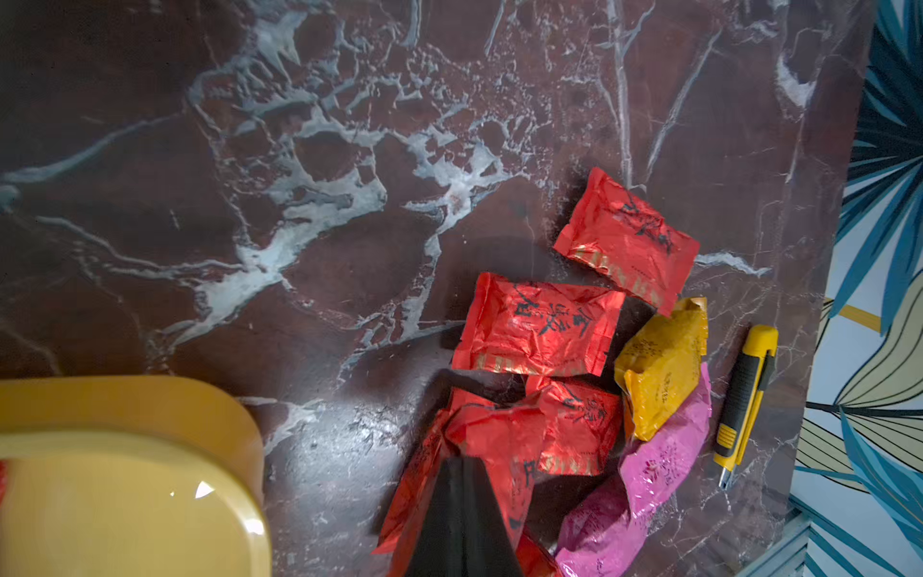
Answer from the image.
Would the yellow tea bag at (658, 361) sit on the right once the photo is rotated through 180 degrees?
no

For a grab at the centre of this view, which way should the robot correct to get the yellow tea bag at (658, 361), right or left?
right

